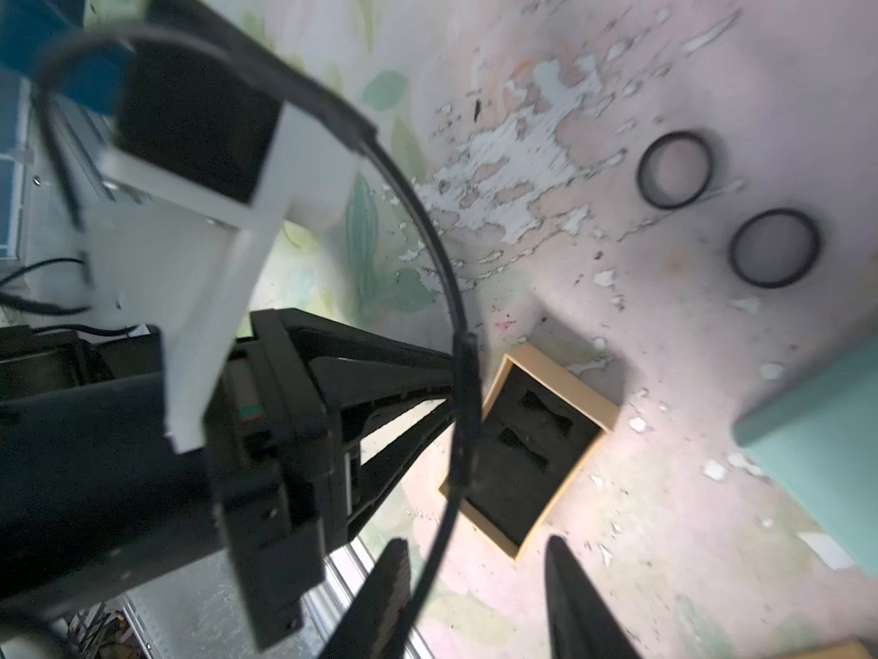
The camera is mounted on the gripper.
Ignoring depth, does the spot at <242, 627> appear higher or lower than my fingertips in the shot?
Lower
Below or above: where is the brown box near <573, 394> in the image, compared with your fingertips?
Above
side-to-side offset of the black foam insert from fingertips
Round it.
3 cm to the right
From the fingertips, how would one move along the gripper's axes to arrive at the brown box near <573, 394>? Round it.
4 cm to the right / 0 cm up / 6 cm forward
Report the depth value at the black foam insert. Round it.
About 16 cm
